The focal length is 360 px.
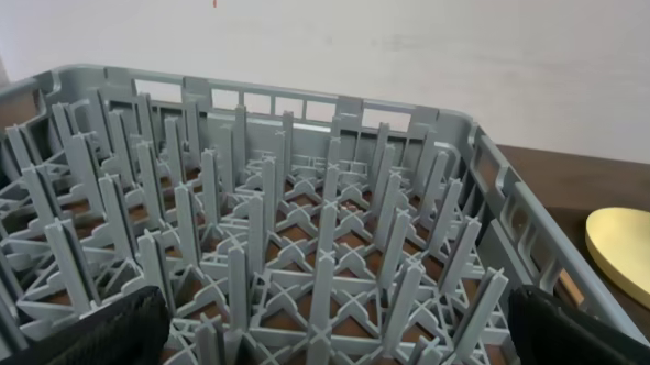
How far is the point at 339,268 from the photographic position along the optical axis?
311mm

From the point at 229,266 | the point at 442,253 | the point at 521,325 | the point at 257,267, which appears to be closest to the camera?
the point at 521,325

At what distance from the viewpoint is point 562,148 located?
2.035 feet

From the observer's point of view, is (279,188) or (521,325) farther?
(279,188)

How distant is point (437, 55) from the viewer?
1.804ft

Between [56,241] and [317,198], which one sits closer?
[56,241]

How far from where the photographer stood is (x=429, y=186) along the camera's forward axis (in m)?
0.379

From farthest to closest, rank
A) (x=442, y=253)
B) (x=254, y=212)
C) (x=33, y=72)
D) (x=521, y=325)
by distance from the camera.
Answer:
(x=33, y=72), (x=442, y=253), (x=254, y=212), (x=521, y=325)

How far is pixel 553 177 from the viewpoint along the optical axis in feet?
1.753

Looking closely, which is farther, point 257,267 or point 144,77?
point 144,77

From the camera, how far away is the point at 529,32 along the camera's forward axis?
0.527 meters

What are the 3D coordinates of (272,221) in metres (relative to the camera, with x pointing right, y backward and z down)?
(-0.049, -0.335, 0.036)

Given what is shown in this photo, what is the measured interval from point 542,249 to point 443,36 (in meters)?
0.388

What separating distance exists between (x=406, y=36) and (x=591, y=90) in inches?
12.66

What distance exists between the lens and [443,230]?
33.1 cm

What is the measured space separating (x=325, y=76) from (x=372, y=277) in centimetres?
36.8

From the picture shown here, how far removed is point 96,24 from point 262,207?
1.638 ft

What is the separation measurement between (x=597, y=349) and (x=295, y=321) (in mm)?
230

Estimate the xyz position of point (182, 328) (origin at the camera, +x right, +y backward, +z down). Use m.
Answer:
(-0.100, -0.252, 0.102)

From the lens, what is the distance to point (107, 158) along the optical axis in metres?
0.429

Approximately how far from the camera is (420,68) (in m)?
0.560

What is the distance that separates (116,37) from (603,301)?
2.203ft

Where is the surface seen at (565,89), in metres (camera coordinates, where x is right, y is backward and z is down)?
(0.394, -0.567, -0.152)
